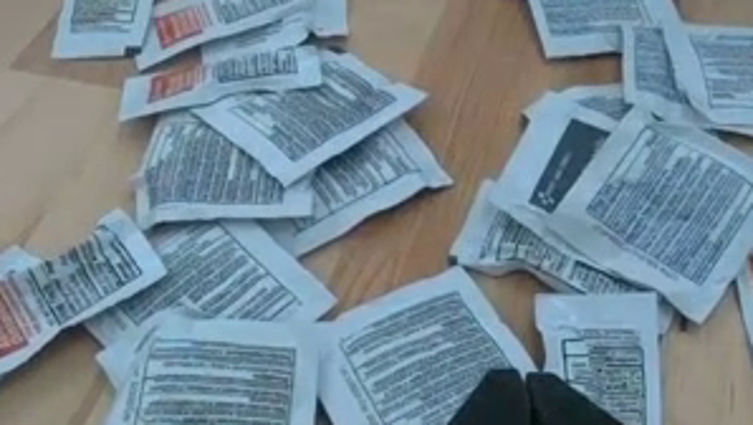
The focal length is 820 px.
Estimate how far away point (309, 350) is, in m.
0.199
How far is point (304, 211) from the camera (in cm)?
22.6
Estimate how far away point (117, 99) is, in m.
0.260
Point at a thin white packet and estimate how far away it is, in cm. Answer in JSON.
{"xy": [600, 327], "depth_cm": 20.7}
